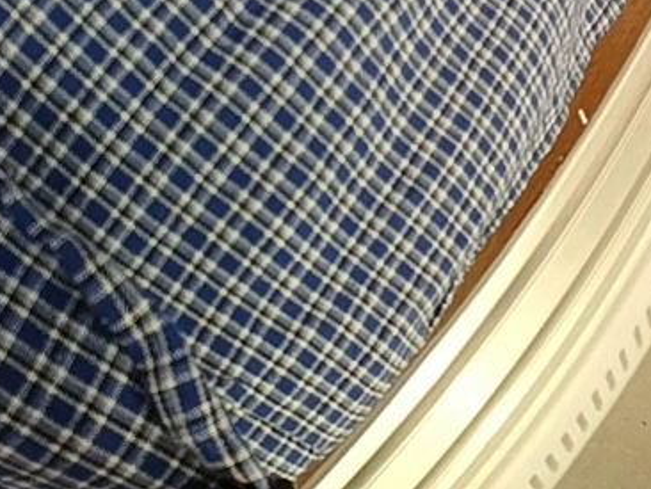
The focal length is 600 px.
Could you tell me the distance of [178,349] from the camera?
0.10 metres

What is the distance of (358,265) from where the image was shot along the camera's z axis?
129 millimetres

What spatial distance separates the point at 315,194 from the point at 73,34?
57mm

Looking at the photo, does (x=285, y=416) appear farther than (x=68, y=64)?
Yes

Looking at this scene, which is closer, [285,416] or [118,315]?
[118,315]

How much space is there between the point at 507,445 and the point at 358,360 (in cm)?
10.5

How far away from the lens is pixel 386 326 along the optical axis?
13.5cm

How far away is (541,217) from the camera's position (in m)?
0.18

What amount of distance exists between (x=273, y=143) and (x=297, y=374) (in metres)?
0.05

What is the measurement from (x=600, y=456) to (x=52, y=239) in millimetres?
260

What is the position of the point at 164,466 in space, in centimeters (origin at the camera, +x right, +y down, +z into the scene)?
(-3.0, 4.3, 10.6)

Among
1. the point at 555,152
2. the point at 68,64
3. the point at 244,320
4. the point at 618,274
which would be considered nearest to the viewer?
the point at 68,64

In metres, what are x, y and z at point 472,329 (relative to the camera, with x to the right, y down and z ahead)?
(0.045, 0.026, 0.178)

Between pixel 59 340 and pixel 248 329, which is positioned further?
pixel 248 329

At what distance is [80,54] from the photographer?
0.10 metres

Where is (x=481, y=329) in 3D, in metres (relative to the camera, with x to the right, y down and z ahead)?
(0.048, 0.027, 0.180)

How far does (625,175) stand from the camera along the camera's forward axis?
20.4cm

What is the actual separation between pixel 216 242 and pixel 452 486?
0.14 metres

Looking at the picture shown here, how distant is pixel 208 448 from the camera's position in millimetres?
104

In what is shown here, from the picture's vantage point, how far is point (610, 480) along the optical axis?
0.905 ft

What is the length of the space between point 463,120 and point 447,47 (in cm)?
1.7

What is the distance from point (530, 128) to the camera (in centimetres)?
15.0

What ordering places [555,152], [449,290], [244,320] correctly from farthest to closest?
[555,152] → [449,290] → [244,320]
